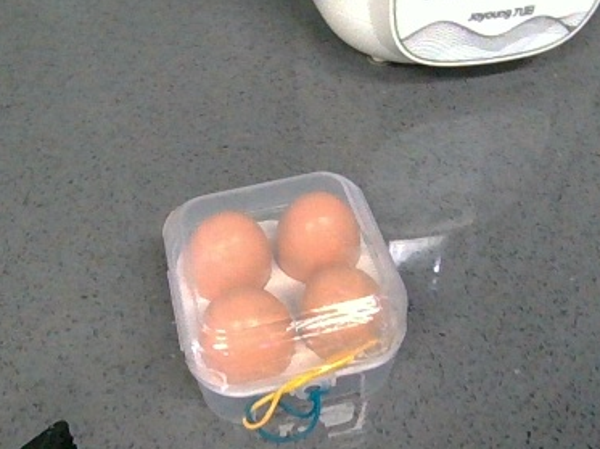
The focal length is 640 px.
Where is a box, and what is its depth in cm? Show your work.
Position in the image: (373, 314)
Edges: (176, 317), (396, 273)
Size in pixels = √((396 − 176)² + (317 − 273)²) = 224 px
True size ≈ 9.8 cm
Distance = focal length × true size / size in pixels = 640 × 9.8 / 224 = 28.0 cm
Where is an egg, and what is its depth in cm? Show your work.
Position in the image: (317, 230)
Edges: (277, 236), (359, 236)
Size in pixels = 359 − 277 = 82 px
True size ≈ 3.8 cm
Distance = focal length × true size / size in pixels = 640 × 3.8 / 82 = 29.7 cm
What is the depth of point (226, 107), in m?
0.455
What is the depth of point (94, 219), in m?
0.389
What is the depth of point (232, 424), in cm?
30.4
